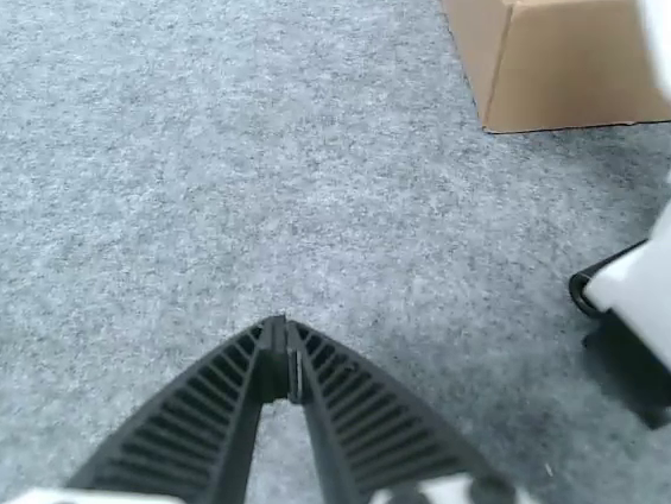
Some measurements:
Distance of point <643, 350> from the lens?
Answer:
7 in.
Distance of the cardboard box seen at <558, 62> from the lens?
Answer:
9 in.
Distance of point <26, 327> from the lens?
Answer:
8 in.
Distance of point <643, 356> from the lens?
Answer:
7 in.
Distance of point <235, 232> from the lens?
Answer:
9 in.
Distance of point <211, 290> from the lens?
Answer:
8 in.
